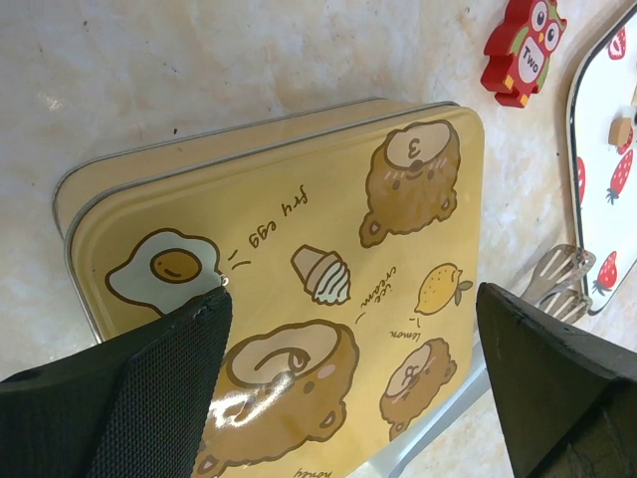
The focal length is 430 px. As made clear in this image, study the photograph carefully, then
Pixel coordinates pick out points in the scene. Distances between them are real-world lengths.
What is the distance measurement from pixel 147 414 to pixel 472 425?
442 mm

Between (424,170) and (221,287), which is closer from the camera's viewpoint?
(221,287)

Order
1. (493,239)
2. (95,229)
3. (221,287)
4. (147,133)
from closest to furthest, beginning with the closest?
(95,229)
(221,287)
(147,133)
(493,239)

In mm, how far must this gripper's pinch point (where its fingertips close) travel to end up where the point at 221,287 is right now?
44

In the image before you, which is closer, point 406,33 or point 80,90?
point 80,90

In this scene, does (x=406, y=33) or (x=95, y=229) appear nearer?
(x=95, y=229)

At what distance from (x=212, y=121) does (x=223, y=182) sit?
0.068 meters

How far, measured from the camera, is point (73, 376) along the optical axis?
0.075 m

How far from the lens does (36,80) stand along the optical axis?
15.4cm

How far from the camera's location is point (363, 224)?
0.177 m

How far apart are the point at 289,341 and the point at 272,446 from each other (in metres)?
0.053

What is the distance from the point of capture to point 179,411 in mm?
110

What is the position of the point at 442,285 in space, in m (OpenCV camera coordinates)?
(0.065, 0.024, 0.222)

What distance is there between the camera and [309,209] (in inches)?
6.27

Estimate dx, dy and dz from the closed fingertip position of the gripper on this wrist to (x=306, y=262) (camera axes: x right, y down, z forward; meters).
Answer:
(-0.016, -0.010, 0.019)

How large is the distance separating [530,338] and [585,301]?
47.6 cm

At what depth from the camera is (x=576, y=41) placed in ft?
1.097

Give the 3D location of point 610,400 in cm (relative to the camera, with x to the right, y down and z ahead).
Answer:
(5.0, 2.8, 6.9)

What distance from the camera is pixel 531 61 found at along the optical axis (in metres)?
0.279

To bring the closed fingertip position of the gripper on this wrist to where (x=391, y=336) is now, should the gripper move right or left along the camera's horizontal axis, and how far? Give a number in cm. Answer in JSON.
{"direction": "right", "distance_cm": 2.5}

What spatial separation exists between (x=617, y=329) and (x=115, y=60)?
2.580 feet

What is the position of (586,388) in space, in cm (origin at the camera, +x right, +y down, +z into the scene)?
(5.0, 2.8, 7.6)

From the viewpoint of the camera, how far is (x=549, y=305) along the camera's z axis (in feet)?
1.443

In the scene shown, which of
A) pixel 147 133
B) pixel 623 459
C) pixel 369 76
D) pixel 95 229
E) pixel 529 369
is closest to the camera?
pixel 623 459

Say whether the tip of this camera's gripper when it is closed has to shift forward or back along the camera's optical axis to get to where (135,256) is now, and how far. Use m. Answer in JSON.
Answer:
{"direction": "back", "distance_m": 0.019}

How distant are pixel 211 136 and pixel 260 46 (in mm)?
46

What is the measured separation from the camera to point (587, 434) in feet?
0.249
